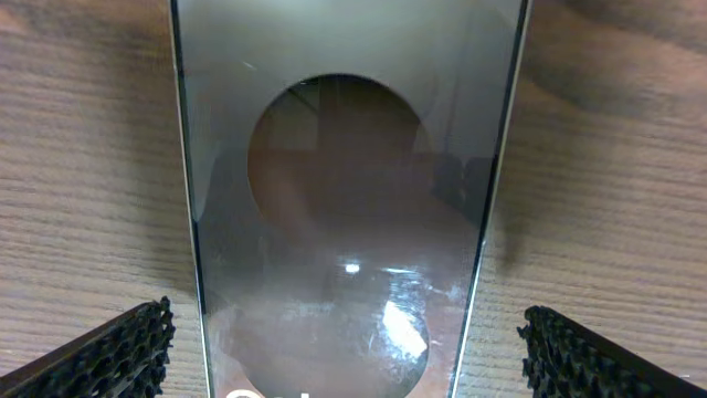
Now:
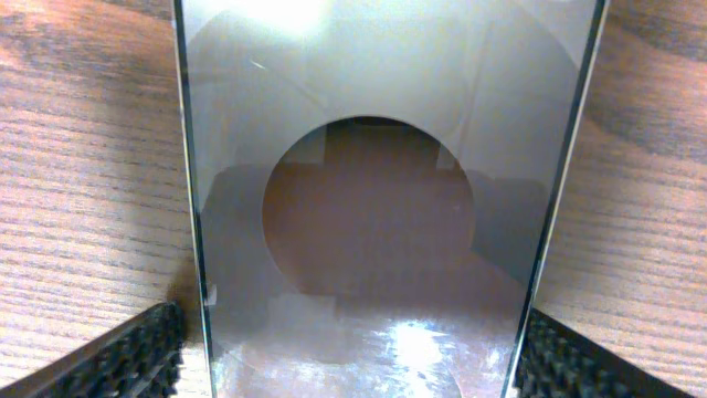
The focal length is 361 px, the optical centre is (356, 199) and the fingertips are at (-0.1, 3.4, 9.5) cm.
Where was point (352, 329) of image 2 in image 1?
[329, 272]
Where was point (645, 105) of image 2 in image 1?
[576, 68]
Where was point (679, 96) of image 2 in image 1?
[603, 60]
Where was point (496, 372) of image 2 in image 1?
[457, 305]
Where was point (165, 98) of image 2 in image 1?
[157, 63]
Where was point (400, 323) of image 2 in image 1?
[371, 265]
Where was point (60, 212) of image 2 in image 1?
[61, 169]
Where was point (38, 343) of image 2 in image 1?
[40, 296]
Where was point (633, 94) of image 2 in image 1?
[566, 58]
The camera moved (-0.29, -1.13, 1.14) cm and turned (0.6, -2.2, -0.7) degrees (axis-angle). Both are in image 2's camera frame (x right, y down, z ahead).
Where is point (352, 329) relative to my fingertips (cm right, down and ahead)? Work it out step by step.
Match in image 1: (329, 272)
Lens distortion: small
Without the rotation = (329, 272) rotated by (-0.6, 2.2, 0.7) degrees = (342, 276)
Shift in y = 276 - 329 = -53 px
Pixels from centre = 276 - 199 = 77 px
Depth = (focal length · move down - pixels from centre · move ahead) / shift = (361 · (-1.13) - 77 · 1.14) / (-53) = (-407.93 - 87.78) / (-53) = -495.71 / (-53) = 9.4 cm
Right of the camera = (x - centre x) · depth / focal length = (352 - 356) · 9.4 / 361 = -0.1 cm
Down from the camera = (y - centre y) · depth / focal length = (329 - 199) · 9.4 / 361 = 3.4 cm
From the fingertips = (right, down, depth) - fingertips = (-0.1, 3.4, 9.4) - (-0.1, 3.4, 9.5) = (0.0, 0.0, -0.1) cm
If I closed now, would that point be between the fingertips? yes
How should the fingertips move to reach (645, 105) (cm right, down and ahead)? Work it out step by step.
Match in image 1: (576, 68)
Lens distortion: small
Without the rotation = (576, 68) rotated by (-0.6, 2.2, 0.7) degrees = (596, 72)
Shift in x = 596 - 645 = -49 px
Pixels from centre = 596 - 356 = 240 px
Depth = (focal length · move right - pixels from centre · move ahead) / shift = (361 · (-0.29) - 240 · 1.14) / (-49) = (-104.69 - 273.6) / (-49) = -378.29 / (-49) = 7.7 cm
Right of the camera = (x - centre x) · depth / focal length = (645 - 356) · 7.7 / 361 = 6.2 cm
Down from the camera = (y - centre y) · depth / focal length = (105 - 199) · 7.7 / 361 = -2.0 cm
From the fingertips = (right, down, depth) - fingertips = (6.2, -2.0, 7.7) - (-0.1, 3.4, 9.5) = (6.3, -5.4, -1.8) cm
If I closed now, would that point be between the fingertips? no
